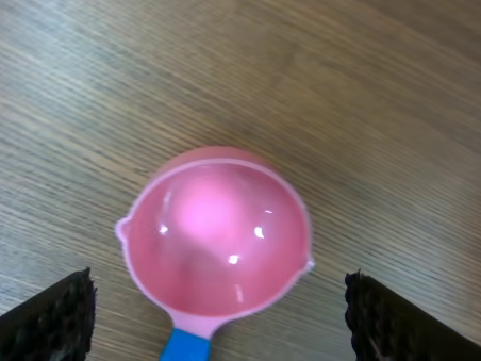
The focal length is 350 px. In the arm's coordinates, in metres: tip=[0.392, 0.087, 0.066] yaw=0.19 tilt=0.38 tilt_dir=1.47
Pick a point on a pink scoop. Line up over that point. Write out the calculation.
Pink scoop: at (217, 243)
Going straight down, the gripper lands at: (208, 225)
Gap right in the picture: about 0.004 m
Gap up in the picture: about -0.009 m
Picture right, in the arm's axes = (cos(yaw), sin(yaw)) = (cos(0.19), sin(0.19)) = (0.982, 0.189)
Picture up, in the arm's axes = (-sin(yaw), cos(yaw)) = (-0.189, 0.982)
Move = gap right * picture right + gap up * picture up = 0.004 * (0.982, 0.189) + (-0.009) * (-0.189, 0.982) = (0.006, -0.008) m
Target = tip + move = (0.392, 0.087) + (0.006, -0.008) = (0.398, 0.079) m
Length of the move = sqrt(0.006^2 + (-0.008)^2) = 0.010 m
Lined up before moving (within 0.02 m)? 0.010 < 0.02, so yes
